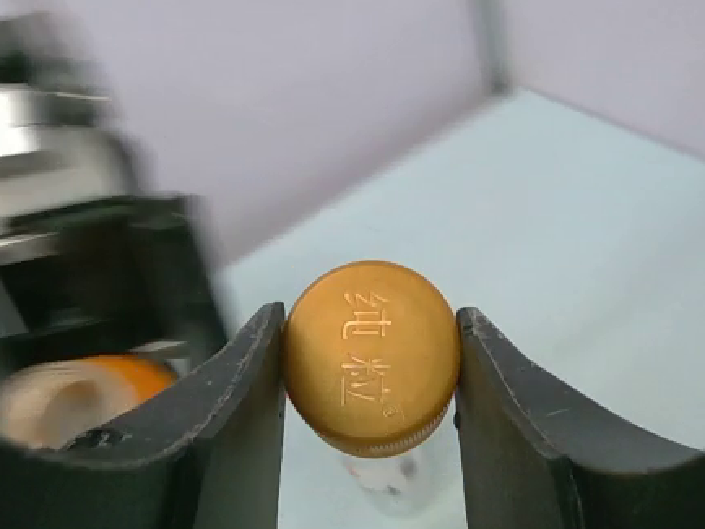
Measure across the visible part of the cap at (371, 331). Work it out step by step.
Physical span ≈ 4.0 cm
Endpoints: (371, 262), (371, 456)
Span in pixels = 456 - 262 = 194 px
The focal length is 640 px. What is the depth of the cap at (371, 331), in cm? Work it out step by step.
Distance from the camera = focal length * physical span / span in pixels = 640 * 4.0 / 194 = 13.2 cm
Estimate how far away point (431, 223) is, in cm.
87.1
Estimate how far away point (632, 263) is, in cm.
72.8
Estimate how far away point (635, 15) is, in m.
0.797
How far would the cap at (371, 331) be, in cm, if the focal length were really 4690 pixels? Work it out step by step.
Distance from the camera = focal length * physical span / span in pixels = 4690 * 4.0 / 194 = 96.7 cm
